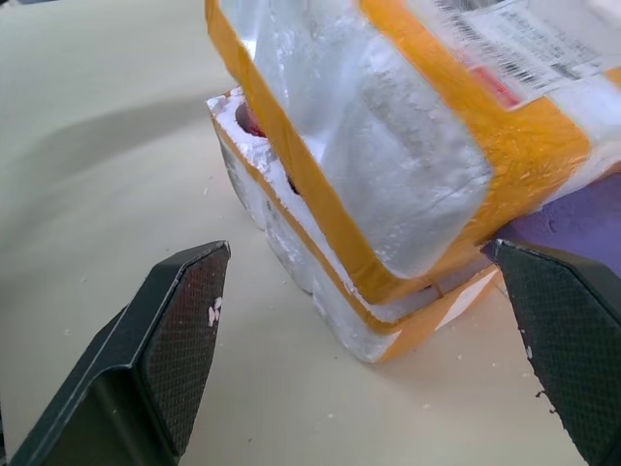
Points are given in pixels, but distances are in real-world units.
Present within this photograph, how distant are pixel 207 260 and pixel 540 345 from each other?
0.075 m

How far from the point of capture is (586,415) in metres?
0.068

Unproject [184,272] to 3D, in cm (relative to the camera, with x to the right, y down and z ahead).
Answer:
(-2.4, 0.8, 7.5)

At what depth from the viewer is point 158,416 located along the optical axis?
0.204 ft

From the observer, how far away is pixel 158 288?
0.071 m

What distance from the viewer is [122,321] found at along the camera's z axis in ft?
0.212

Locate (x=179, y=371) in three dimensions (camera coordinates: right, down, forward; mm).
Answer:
(-23, 25, 69)

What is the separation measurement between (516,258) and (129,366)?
85 mm

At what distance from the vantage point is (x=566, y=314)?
73 mm

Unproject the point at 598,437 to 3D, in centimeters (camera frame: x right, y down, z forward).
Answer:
(5.0, 3.5, 6.5)

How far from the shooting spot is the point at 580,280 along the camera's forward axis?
7.0cm

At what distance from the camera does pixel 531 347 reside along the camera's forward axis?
8.6cm

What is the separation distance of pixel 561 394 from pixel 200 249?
81mm

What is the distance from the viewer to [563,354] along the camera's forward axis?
0.242 ft

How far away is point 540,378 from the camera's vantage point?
3.24 inches

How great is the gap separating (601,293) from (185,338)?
0.075m
